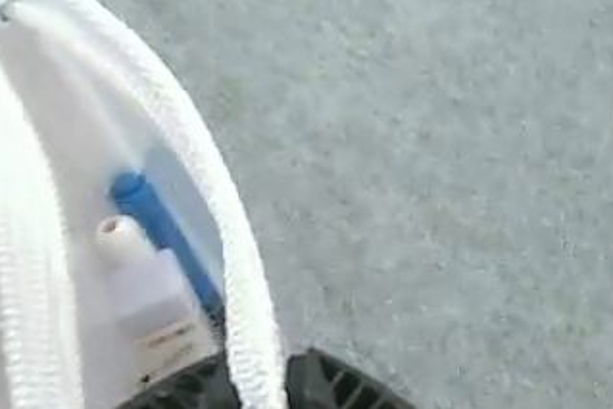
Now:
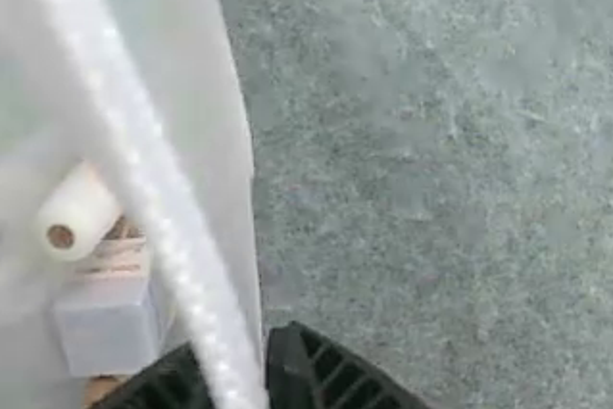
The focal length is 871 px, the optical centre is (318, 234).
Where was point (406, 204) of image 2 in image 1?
out of view
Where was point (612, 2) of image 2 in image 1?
[530, 334]
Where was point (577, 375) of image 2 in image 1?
out of view
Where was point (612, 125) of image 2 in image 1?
out of view
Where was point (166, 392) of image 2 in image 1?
on the gripper
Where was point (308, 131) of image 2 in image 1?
out of view
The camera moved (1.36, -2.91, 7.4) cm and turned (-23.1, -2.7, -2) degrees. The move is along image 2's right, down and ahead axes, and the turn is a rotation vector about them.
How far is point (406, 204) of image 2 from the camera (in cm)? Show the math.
Same point in image 1: out of view, so can't triangulate
Depth ≈ 30.6 cm
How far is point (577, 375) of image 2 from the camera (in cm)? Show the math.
Same point in image 1: out of view, so can't triangulate
Depth ≈ 31.8 cm
